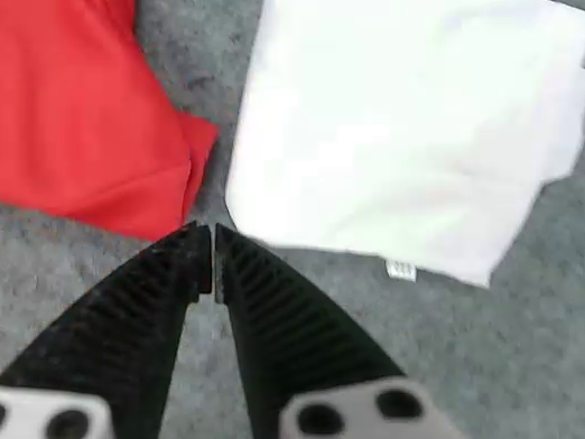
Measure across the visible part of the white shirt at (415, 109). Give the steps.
Physical size ≈ 17.2 cm
Edges: (247, 76), (582, 143)
Apparent size = sqrt((582 - 247)^2 + (143 - 76)^2) = 342 px
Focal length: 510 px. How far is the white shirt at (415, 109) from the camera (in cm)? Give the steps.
Depth = focal length * physical size / apparent size = 510 * 17.2 / 342 = 25.6 cm
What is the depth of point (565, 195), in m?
0.285
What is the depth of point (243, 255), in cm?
12.2
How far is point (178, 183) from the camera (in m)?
0.225
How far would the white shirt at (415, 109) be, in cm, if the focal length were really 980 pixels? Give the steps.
Depth = focal length * physical size / apparent size = 980 * 17.2 / 342 = 49.3 cm
